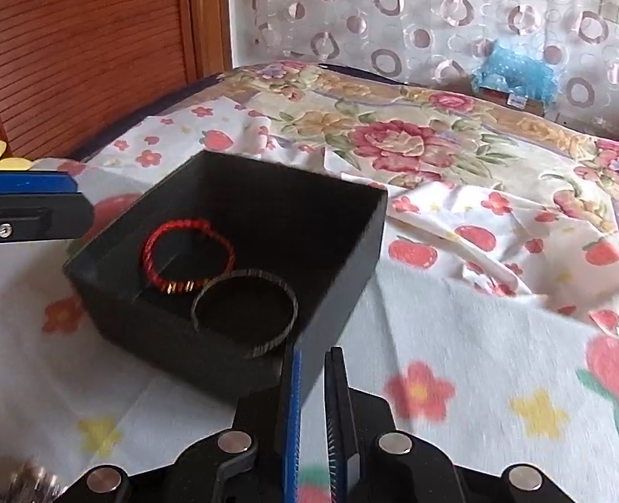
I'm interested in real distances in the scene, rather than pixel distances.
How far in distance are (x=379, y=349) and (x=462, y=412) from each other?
56 millimetres

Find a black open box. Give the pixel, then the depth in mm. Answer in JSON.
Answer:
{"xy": [177, 340], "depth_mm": 165}

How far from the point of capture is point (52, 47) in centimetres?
76.1

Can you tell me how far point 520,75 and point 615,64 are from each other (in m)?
0.473

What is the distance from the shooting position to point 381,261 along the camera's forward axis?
0.873 feet

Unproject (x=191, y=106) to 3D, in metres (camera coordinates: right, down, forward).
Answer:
(-0.313, -0.385, 1.032)

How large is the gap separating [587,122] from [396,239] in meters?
1.507

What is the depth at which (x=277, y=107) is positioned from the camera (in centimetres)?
111.0

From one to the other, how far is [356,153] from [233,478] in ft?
3.027

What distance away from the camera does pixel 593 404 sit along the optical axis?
7.02 inches

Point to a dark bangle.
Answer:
(245,275)

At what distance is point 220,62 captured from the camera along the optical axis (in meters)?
2.105

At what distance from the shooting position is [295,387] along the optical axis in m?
0.099

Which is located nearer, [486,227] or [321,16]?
[486,227]

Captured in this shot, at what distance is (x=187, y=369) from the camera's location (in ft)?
0.596

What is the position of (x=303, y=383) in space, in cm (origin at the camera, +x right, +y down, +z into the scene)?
(-0.3, 5.9, 18.0)

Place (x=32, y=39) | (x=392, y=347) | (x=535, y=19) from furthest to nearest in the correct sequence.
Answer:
1. (x=535, y=19)
2. (x=32, y=39)
3. (x=392, y=347)

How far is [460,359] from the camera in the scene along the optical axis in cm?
20.8

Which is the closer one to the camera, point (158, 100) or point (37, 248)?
point (37, 248)
